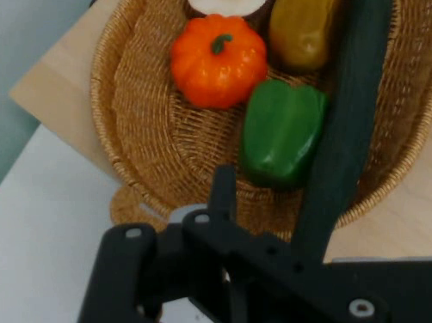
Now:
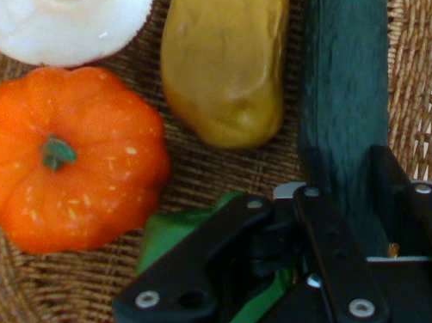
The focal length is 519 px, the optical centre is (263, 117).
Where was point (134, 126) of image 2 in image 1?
[254, 43]
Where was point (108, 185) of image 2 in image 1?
[240, 63]
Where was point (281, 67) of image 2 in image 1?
[330, 29]
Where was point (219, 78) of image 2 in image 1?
[299, 27]
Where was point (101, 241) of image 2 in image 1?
[228, 95]
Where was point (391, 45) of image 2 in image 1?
[392, 38]
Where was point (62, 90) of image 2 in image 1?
[223, 22]
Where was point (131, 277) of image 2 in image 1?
[232, 137]
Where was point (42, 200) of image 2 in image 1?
[207, 66]
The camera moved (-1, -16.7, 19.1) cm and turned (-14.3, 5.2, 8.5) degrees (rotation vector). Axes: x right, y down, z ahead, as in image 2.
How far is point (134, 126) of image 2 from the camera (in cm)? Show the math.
In image 1: (254, 43)
Lens distortion: small
With the camera's turn undone = (254, 43) rotated by (14.3, -5.2, -8.5) degrees = (182, -92)
Parallax in y = -92 − 126 = -218 px
Pixels from centre = -92 − 117 = -209 px
Depth = (focal length × move down − pixels from centre × move ahead) / parallax = (519 × (-16.7) − (-209) × 19.1) / (-218) = (-8667.3 − (-3991.9)) / (-218) = -4675.4 / (-218) = 21.4 cm
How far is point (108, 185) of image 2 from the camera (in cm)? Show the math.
In image 1: (240, 63)
Lens distortion: small
With the camera's turn undone = (240, 63) rotated by (14.3, -5.2, -8.5) degrees = (171, -67)
Parallax in y = -67 − 185 = -252 px
Pixels from centre = -67 − 117 = -184 px
Depth = (focal length × move down − pixels from centre × move ahead) / parallax = (519 × (-16.7) − (-184) × 19.1) / (-252) = (-8667.3 − (-3514.4)) / (-252) = -5152.9 / (-252) = 20.4 cm
